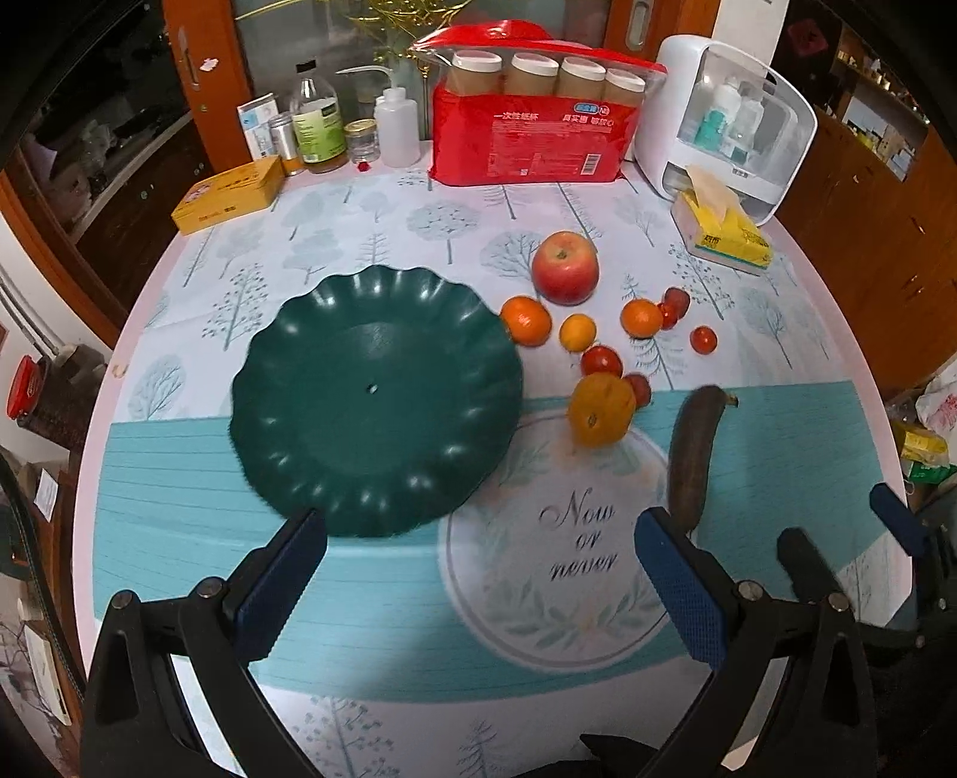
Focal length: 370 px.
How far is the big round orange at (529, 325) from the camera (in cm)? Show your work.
Real size ≈ 4.5 cm
Edge pixels: (515, 297), (540, 345)
Apparent size = sqrt((540 - 515)^2 + (345 - 297)^2) = 54 px
Depth = focal length * real size / apparent size = 370 * 4.5 / 54 = 30.8 cm
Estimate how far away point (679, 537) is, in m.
0.09
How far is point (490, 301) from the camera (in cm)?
34.3
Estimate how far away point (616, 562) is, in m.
0.24
